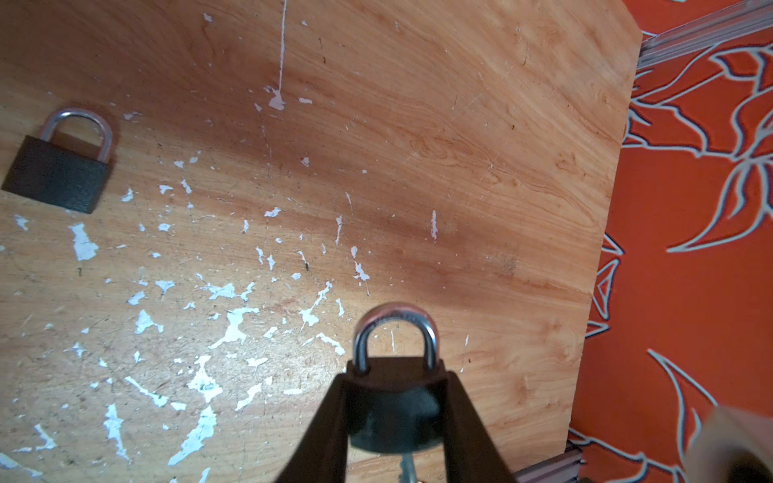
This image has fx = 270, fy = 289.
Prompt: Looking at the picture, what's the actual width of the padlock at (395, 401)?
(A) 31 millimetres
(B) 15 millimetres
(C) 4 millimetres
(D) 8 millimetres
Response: A

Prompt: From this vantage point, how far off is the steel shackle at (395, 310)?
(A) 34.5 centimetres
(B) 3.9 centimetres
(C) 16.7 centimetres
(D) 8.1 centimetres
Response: D

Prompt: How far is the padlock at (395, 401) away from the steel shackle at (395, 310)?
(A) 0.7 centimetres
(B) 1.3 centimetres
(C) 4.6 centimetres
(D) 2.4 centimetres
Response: D

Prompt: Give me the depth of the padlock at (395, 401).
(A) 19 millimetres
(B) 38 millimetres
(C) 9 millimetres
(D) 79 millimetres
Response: D

